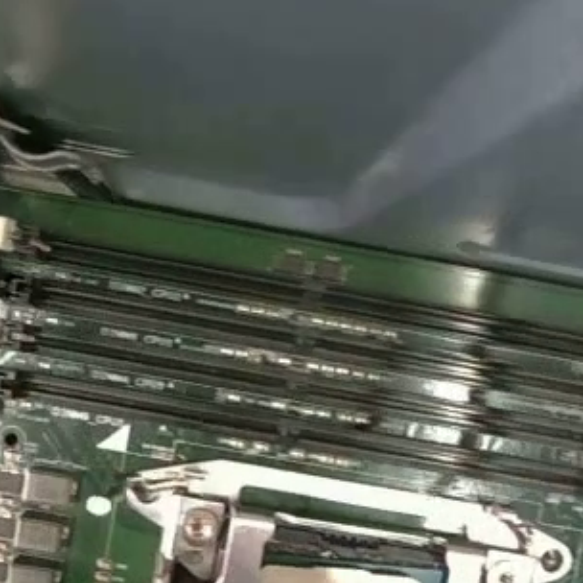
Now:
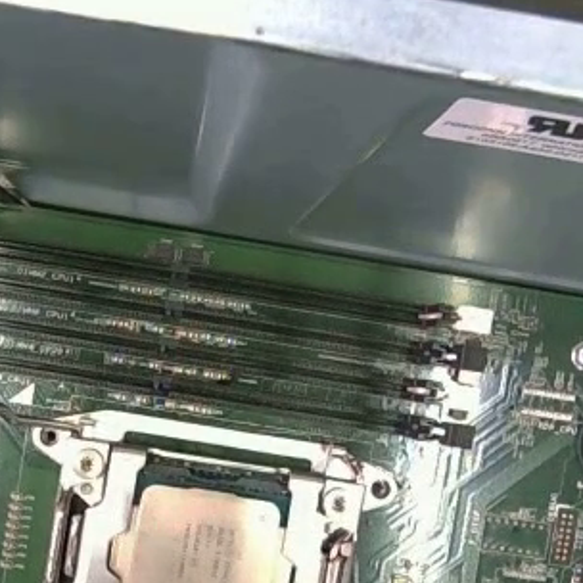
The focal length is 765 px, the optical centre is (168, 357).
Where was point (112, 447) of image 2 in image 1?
[227, 507]
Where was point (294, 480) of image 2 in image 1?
[451, 550]
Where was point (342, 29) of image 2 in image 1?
out of view
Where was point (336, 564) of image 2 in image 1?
out of view
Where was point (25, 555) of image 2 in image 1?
out of view
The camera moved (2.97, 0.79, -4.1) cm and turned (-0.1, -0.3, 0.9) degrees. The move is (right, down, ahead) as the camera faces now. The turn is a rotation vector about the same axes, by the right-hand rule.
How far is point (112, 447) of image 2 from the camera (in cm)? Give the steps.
In image 1: (227, 507)
Lens distortion: small
Corrected for the turn = (227, 507) rotated by (0.1, 0.3, -0.9) degrees = (233, 505)
Disparity in x = 233 − 112 = 121 px
Pixels from centre = 233 − 168 = 65 px
Depth = (focal length × move right − pixels from centre × move ahead) / disparity = (765 × 2.97 − 65 × (-4.1)) / 121 = (2272.05 − (-266.5)) / 121 = 2538.55 / 121 = 21.0 cm
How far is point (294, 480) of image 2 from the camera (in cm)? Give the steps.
In image 1: (451, 550)
Lens distortion: small
Corrected for the turn = (451, 550) rotated by (0.1, 0.3, -0.9) degrees = (458, 544)
Disparity in x = 458 − 294 = 164 px
Pixels from centre = 458 − 168 = 290 px
Depth = (focal length × move right − pixels from centre × move ahead) / disparity = (765 × 2.97 − 290 × (-4.1)) / 164 = (2272.05 − (-1189)) / 164 = 3461.05 / 164 = 21.1 cm
